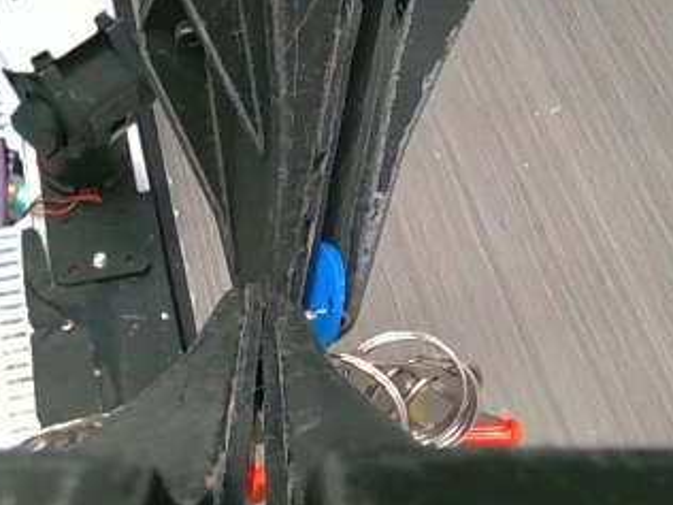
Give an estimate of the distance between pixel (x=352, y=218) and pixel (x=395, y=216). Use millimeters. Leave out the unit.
480
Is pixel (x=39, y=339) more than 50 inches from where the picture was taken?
nope
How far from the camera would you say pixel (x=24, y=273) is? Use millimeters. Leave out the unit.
575
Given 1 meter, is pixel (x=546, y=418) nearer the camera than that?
yep
